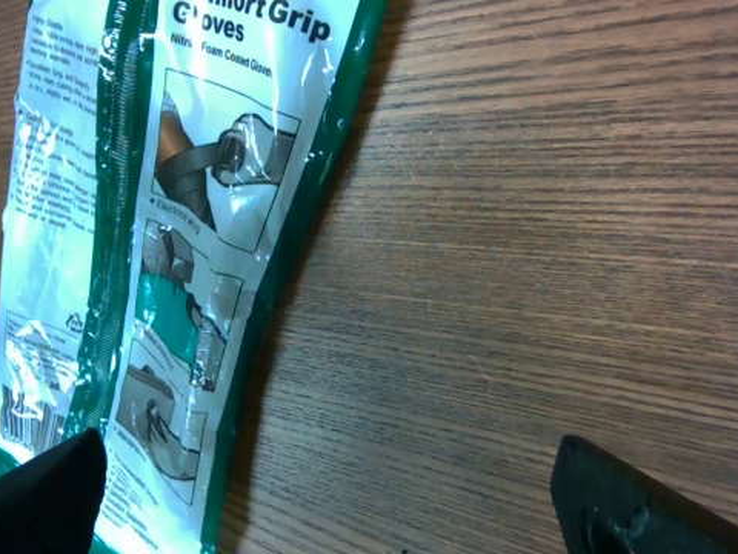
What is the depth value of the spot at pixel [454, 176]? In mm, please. I'd estimate 124 mm.
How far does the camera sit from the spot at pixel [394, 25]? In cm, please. It's 12.4 cm away.
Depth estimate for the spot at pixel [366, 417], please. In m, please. Roughly 0.147 m from the viewpoint.
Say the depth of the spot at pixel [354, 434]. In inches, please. Roughly 5.9 in.
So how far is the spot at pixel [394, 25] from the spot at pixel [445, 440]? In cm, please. approx 10.9 cm
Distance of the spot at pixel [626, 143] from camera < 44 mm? no
